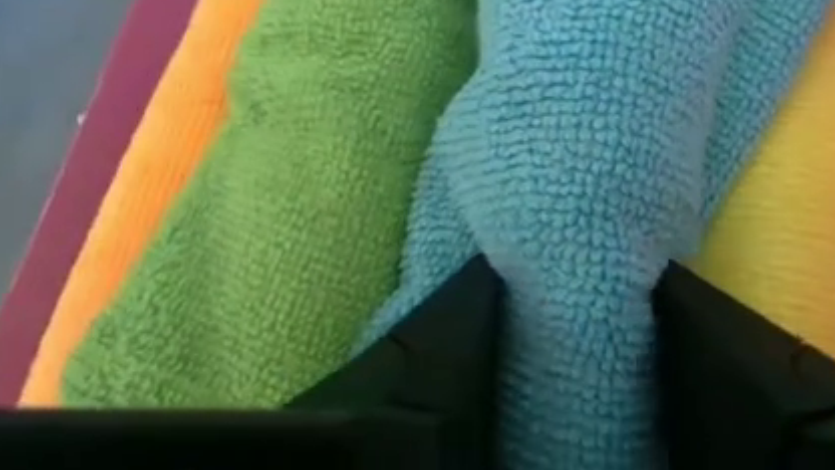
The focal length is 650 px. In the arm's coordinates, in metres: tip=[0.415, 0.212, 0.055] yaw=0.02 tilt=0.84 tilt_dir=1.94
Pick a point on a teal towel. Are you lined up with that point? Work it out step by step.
Teal towel: pixel (671, 47)
Going straight down, the gripper lands at: (573, 287)
Error right in the image ≈ 0.023 m
Error up in the image ≈ 0.030 m
Image right, in the arm's axes = (cos(yaw), sin(yaw)) = (cos(0.02), sin(0.02)) = (1.000, 0.020)
Image up, in the arm's axes = (-sin(yaw), cos(yaw)) = (-0.020, 1.000)
Move = error right × image right + error up × image up = 0.023 × (1.000, 0.020) + 0.030 × (-0.020, 1.000) = (0.022, 0.030) m
Goal = tip + move = (0.415, 0.212) + (0.022, 0.030) = (0.437, 0.242) m
Length of the move = √(0.022² + 0.030²) = 0.037 m
Lined up (within 0.02 m)? 0.037 ≥ 0.02, so no
